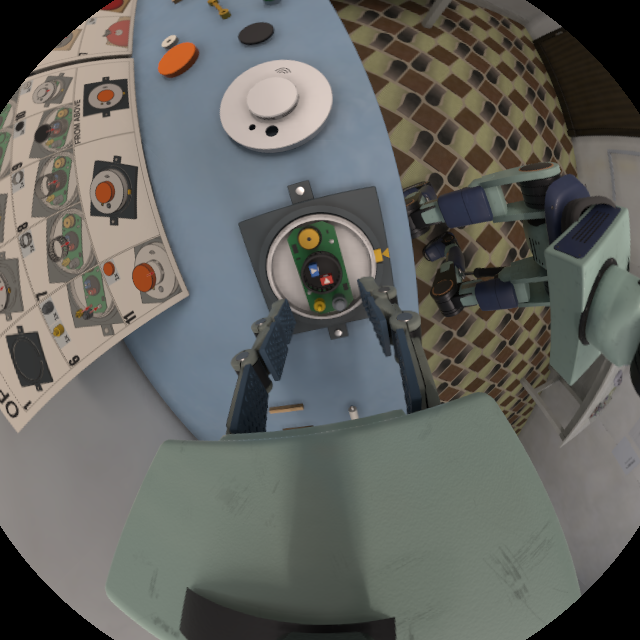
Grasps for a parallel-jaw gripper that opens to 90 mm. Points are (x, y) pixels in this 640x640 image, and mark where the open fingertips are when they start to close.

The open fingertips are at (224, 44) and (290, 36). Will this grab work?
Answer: Yes

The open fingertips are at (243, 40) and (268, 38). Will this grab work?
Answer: No

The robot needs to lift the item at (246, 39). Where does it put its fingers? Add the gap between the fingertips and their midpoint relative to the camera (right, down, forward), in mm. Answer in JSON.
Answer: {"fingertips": [[231, 45], [283, 27]], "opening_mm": 66, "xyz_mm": [-76, -344, 109]}

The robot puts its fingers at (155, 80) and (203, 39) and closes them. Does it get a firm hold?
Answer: Yes

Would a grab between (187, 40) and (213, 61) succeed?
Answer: No

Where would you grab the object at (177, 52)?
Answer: [[158, 81], [202, 42]]

